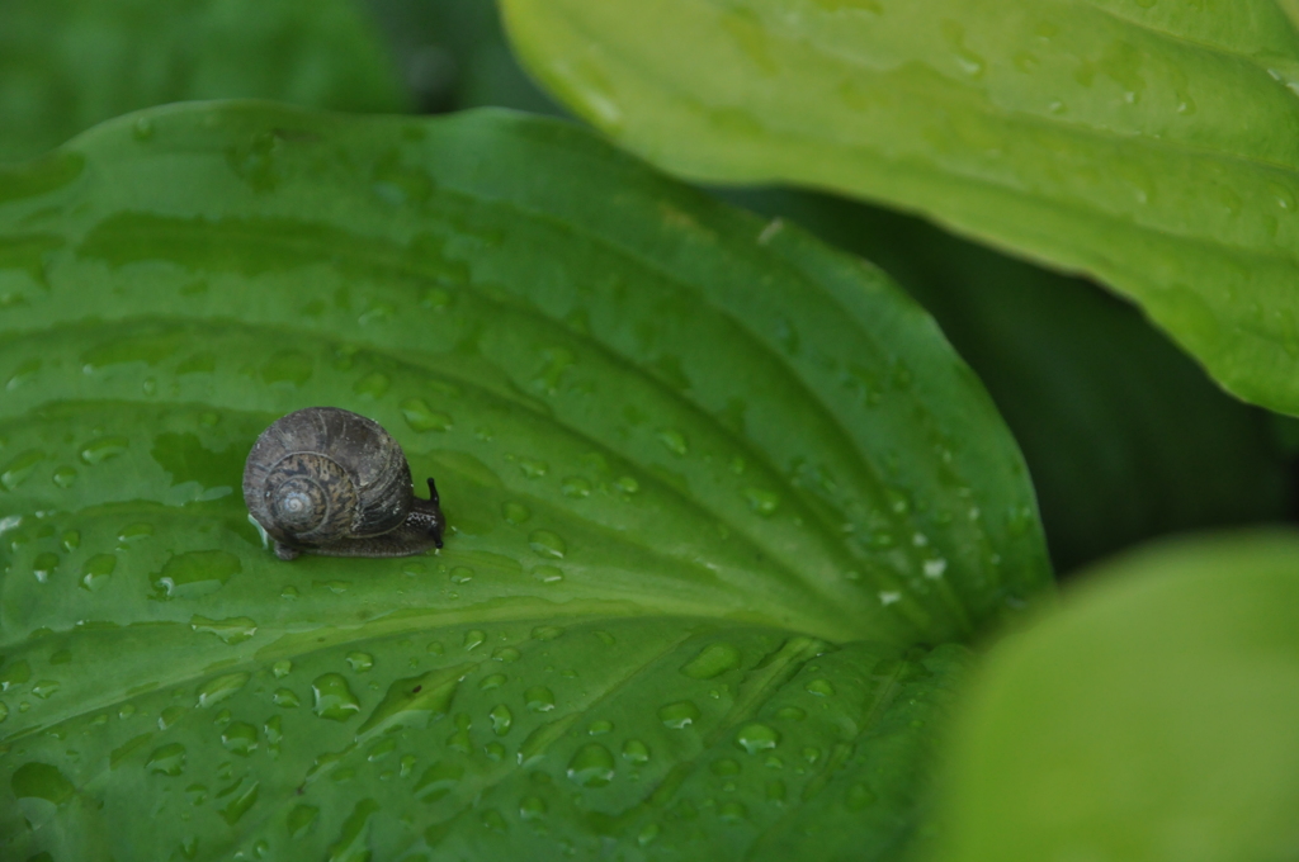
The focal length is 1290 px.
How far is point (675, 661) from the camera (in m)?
0.146
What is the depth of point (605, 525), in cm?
15.4
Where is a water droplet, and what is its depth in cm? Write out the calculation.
Location: (194, 574)
Opposite edges: (154, 586), (240, 562)
Size in the image = √((240 − 154)² + (586 − 562)²) = 89 px
Real size ≈ 1.0 cm
Depth = focal length × real size ÷ size in the image = 1290 × 1.0 ÷ 89 = 14.5 cm
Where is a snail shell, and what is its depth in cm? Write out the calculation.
Location: (336, 488)
Opposite edges: (251, 451), (440, 533)
Size in the image = √((440 − 251)² + (533 − 451)²) = 206 px
Real size ≈ 2.4 cm
Depth = focal length × real size ÷ size in the image = 1290 × 2.4 ÷ 206 = 15.0 cm
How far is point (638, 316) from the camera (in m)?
0.162
